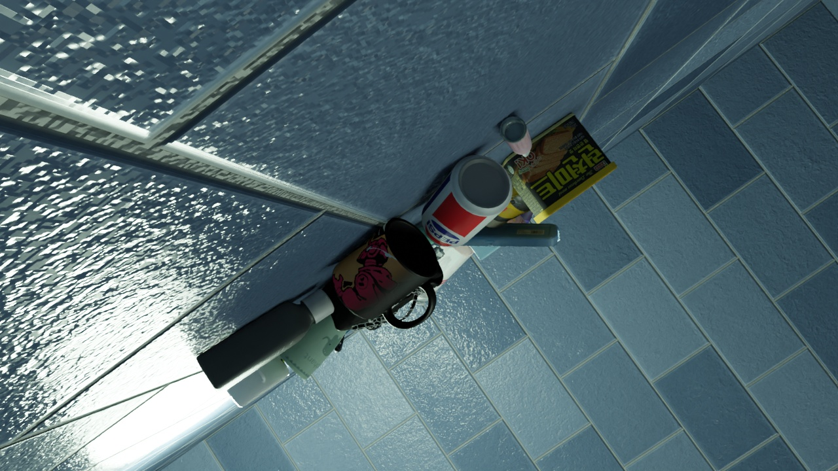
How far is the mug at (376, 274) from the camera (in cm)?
71.1
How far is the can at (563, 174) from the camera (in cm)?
86.9
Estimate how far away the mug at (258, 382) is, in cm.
91.8
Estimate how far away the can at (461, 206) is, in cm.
68.9
